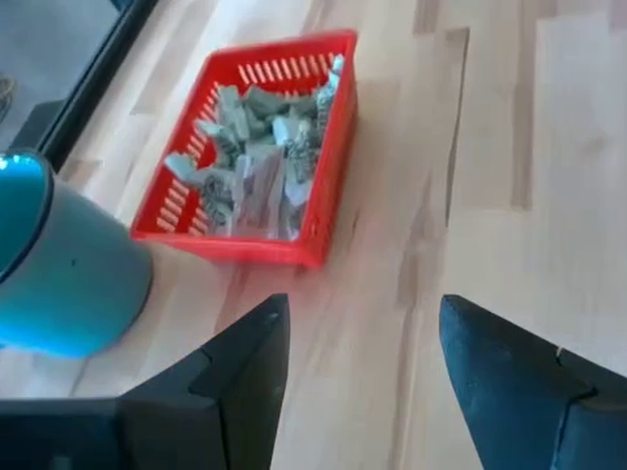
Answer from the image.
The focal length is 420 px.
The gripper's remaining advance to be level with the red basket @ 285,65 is 21.7 cm.
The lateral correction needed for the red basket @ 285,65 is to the left.
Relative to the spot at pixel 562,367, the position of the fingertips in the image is higher.
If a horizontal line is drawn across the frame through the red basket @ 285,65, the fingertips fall below it.
